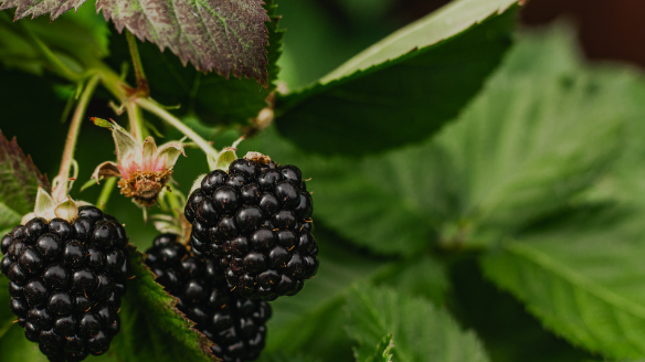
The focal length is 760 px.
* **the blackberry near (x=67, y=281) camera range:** 12.1 cm
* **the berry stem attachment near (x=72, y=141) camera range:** 13.4 cm
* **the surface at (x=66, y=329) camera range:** 12.1 cm
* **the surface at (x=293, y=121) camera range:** 16.5 cm
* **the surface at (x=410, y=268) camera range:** 19.7 cm
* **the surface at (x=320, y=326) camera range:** 18.0 cm
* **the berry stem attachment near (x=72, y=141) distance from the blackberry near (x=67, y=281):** 2.7 cm
